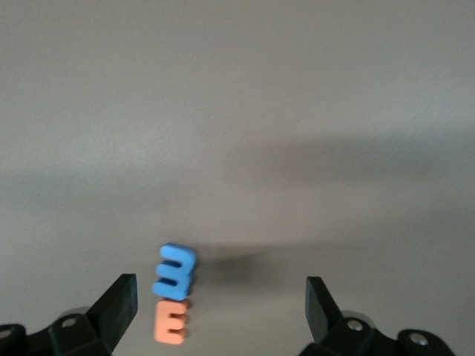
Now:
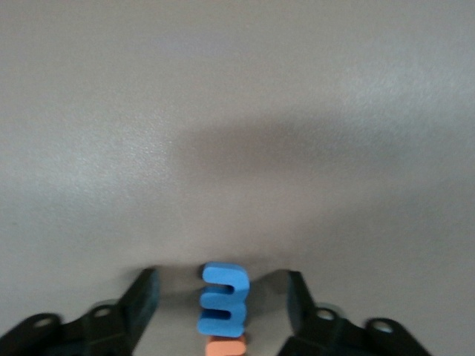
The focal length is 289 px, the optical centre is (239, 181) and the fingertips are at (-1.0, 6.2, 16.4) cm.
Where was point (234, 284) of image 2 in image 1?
[182, 261]
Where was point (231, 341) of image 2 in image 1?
[175, 303]
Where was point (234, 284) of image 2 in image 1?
[182, 261]
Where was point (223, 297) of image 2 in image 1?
[173, 269]
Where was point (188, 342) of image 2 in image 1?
[144, 298]
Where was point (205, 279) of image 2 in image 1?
[161, 254]
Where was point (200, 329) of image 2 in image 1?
[154, 291]
